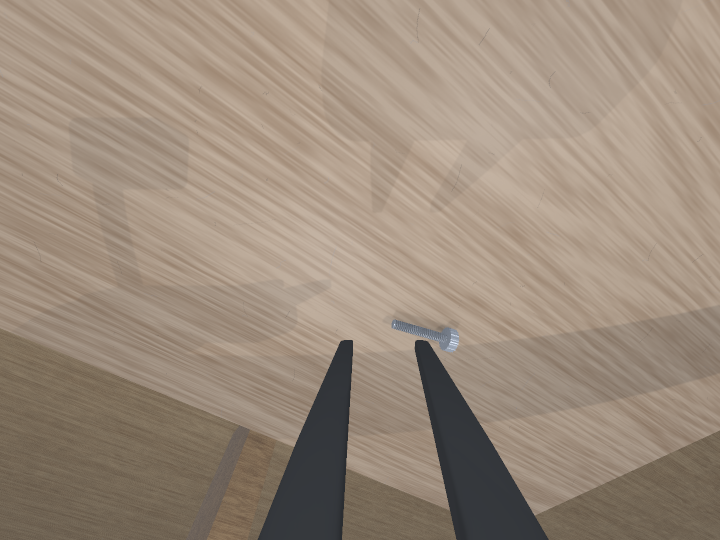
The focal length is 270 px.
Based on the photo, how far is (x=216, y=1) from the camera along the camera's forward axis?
0.561 feet

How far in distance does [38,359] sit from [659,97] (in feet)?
7.569

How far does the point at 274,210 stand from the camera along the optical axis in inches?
9.12

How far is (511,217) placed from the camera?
0.756 ft

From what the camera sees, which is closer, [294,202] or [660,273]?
[294,202]

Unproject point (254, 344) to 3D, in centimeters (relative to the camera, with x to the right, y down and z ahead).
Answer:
(-11.9, 8.4, 30.1)

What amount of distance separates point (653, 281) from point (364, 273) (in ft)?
0.909

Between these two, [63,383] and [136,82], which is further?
[63,383]

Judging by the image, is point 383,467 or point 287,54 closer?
point 287,54

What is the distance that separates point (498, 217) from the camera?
231mm

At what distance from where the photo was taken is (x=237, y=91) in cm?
19.3

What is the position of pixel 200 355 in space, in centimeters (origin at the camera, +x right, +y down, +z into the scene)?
(-18.5, 9.9, 31.0)

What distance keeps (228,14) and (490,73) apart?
179 mm

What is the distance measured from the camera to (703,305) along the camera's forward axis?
0.267 metres

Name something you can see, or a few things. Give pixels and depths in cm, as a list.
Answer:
- bolt [444, 338]: 27.2 cm

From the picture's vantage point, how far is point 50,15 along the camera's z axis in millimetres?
176

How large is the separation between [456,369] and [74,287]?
0.417 meters

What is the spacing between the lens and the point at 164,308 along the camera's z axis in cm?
28.1
